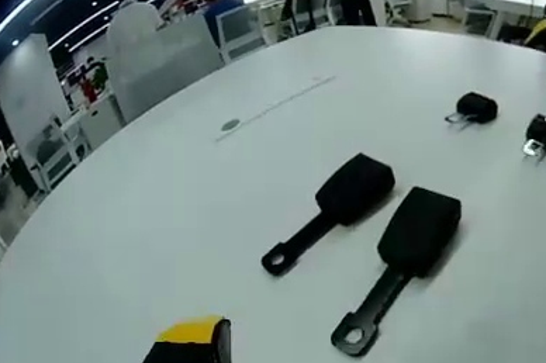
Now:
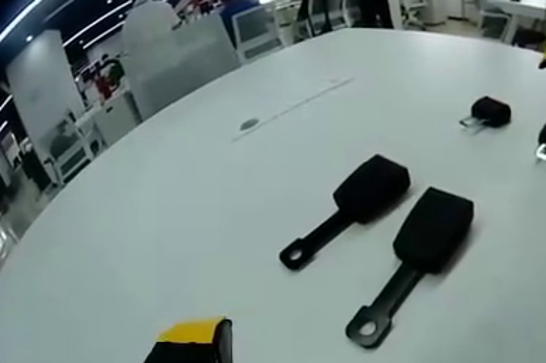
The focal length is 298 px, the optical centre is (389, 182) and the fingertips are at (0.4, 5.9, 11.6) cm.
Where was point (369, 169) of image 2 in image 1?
[352, 169]
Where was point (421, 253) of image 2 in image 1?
[407, 256]
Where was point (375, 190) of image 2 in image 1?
[358, 191]
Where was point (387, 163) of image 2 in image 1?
[371, 162]
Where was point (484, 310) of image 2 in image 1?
[474, 313]
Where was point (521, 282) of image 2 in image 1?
[511, 283]
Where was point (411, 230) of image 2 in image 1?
[396, 231]
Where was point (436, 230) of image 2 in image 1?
[422, 231]
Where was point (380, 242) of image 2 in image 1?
[364, 245]
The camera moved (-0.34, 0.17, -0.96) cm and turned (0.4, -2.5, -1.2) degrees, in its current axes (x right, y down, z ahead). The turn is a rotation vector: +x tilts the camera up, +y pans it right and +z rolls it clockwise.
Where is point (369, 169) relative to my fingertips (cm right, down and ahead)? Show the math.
Same point in image 1: (352, 169)
Lens distortion: small
Without the rotation = (352, 169) rotated by (-0.4, 2.5, 1.2) degrees = (365, 171)
Parallax in x = 365 - 369 = -4 px, too small to triangulate
Estimated depth ≈ 31.2 cm
Right of the camera = (x - centre x) · depth / focal length = (369 - 389) · 31.2 / 298 = -2.1 cm
Down from the camera = (y - centre y) · depth / focal length = (169 - 182) · 31.2 / 298 = -1.4 cm
From the fingertips = (right, down, depth) - fingertips = (-2.1, -1.4, 31.2) - (0.4, 5.9, 11.6) = (-2.5, -7.3, 19.6) cm
Between the fingers? no
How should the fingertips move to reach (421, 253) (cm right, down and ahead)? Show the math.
Same point in image 1: (407, 256)
Lens distortion: small
Without the rotation = (407, 256) rotated by (-0.4, 2.5, 1.2) degrees = (419, 259)
Parallax in y = 259 - 253 = 6 px, too small to triangulate
Estimated depth ≈ 23.6 cm
Right of the camera ≈ 2.6 cm
Down from the camera ≈ 5.8 cm
From the fingertips = (right, down, depth) - fingertips = (2.6, 5.8, 23.6) - (0.4, 5.9, 11.6) = (2.2, -0.1, 12.0) cm
Between the fingers? no
